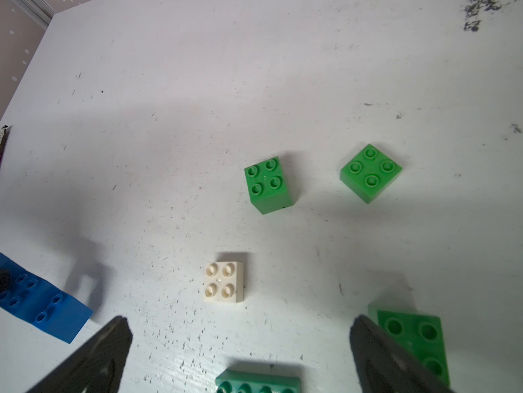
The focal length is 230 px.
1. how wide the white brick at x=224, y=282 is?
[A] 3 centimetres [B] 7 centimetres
[A]
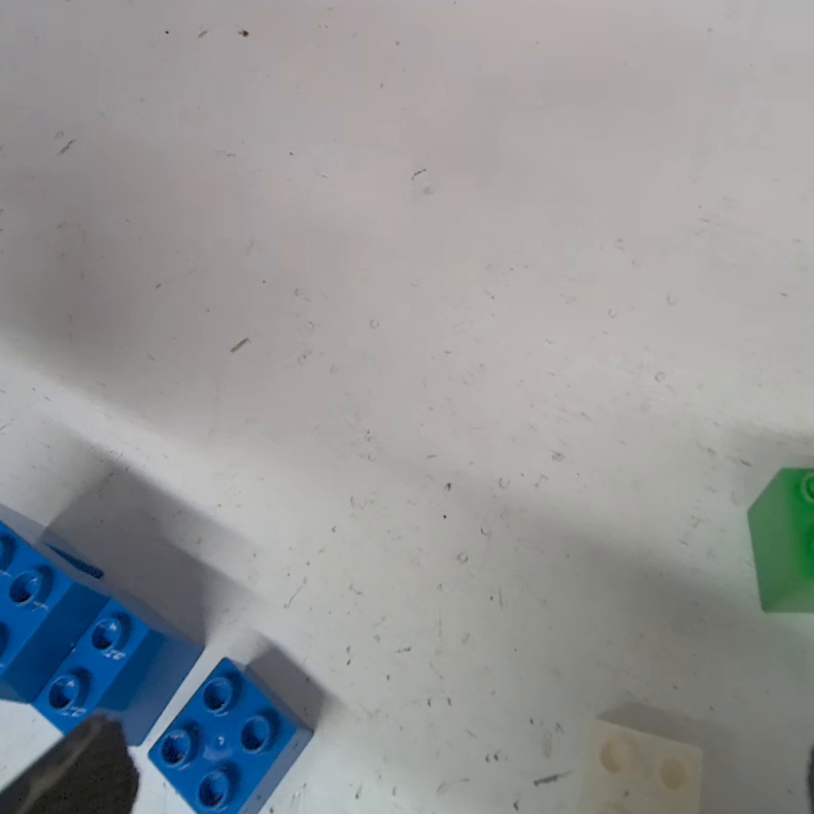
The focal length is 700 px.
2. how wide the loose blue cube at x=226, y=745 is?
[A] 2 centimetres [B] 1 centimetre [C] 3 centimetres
[C]
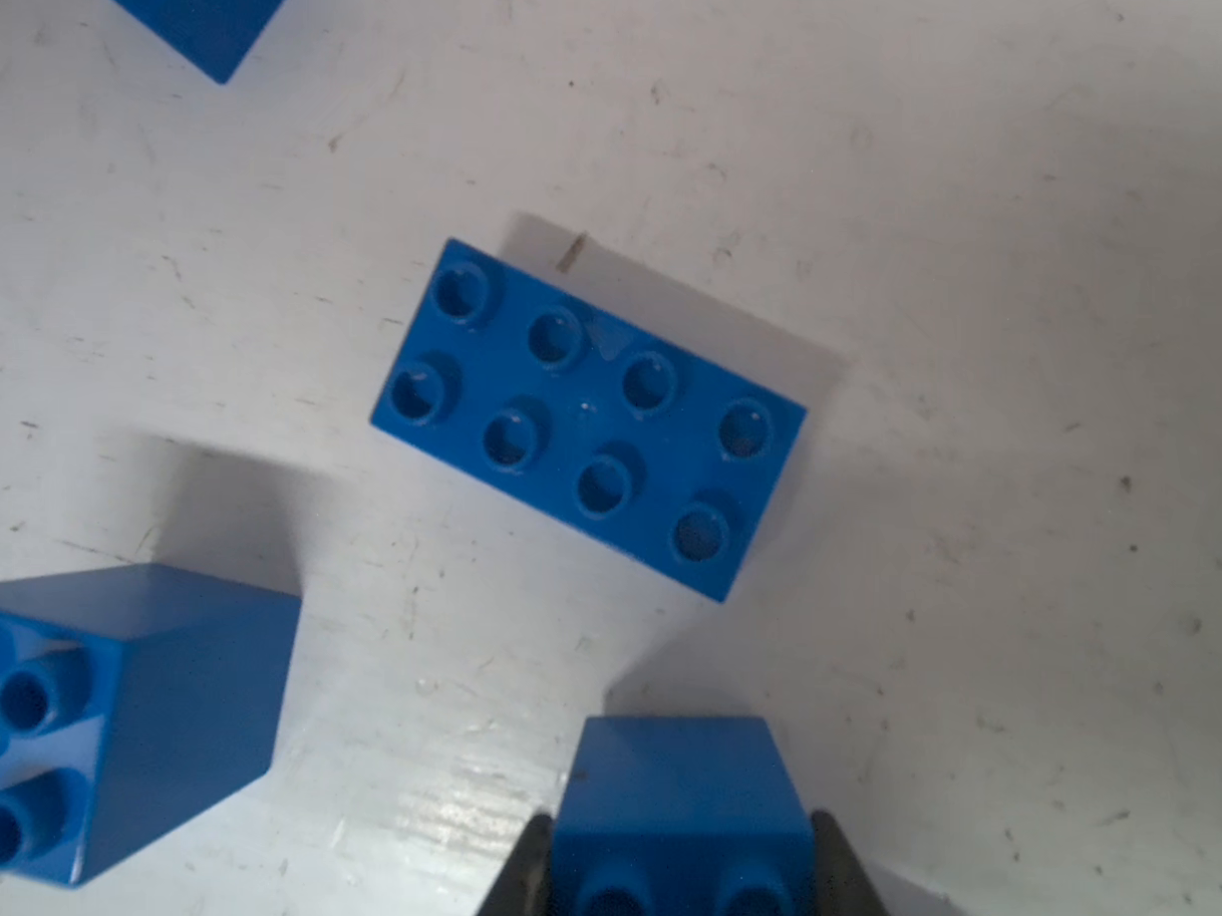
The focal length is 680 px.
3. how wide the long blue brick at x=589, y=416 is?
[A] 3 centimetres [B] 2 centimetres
[A]
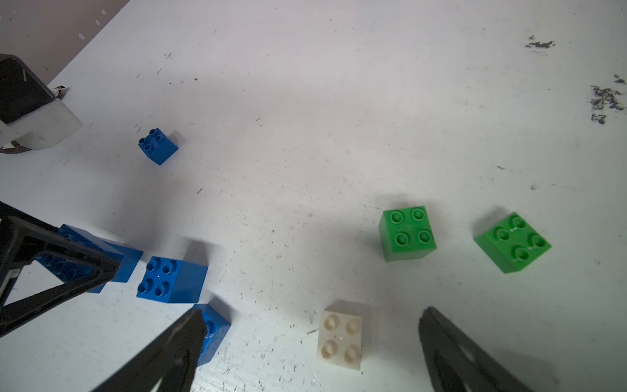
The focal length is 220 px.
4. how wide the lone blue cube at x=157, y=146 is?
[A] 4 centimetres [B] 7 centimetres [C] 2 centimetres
[A]
